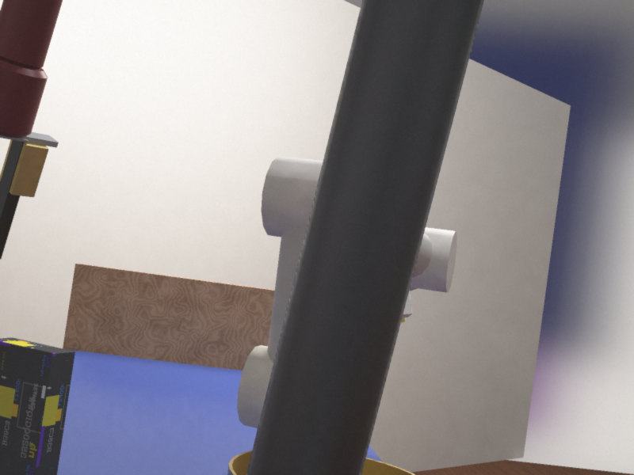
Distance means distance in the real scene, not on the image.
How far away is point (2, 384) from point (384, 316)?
70.4 centimetres

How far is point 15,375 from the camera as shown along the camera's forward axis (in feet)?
2.923

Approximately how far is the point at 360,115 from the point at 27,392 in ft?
2.290

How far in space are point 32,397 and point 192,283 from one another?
46.55 inches

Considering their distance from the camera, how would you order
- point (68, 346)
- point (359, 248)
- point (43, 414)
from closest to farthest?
point (359, 248) → point (43, 414) → point (68, 346)

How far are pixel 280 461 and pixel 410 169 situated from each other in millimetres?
130

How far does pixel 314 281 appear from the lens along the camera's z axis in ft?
1.055

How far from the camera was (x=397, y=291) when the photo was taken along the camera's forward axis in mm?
324

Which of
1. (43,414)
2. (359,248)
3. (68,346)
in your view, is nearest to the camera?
(359,248)

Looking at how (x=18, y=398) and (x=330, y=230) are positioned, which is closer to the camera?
(x=330, y=230)

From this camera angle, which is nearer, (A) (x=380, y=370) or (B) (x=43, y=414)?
(A) (x=380, y=370)

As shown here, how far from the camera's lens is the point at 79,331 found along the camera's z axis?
2022 millimetres

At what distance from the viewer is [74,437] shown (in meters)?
1.198

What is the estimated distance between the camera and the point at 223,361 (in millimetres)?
2070

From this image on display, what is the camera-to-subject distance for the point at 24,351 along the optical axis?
2.915ft

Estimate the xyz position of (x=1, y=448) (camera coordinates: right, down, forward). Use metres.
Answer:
(-0.353, 0.237, 0.890)

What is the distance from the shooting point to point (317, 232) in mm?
325

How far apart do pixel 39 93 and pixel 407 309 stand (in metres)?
0.831

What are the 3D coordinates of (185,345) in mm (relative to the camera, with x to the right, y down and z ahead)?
(-340, 280, 2057)

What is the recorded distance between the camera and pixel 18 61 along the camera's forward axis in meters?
0.669

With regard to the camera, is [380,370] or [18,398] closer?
[380,370]

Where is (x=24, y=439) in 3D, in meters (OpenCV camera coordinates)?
(-0.324, 0.224, 0.879)

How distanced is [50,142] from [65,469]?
1.641 ft
